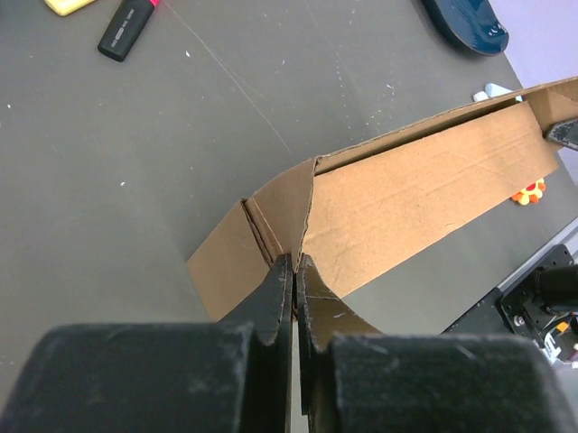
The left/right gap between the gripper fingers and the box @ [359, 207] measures 3.3 centimetres right.
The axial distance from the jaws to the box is 4.0 centimetres.
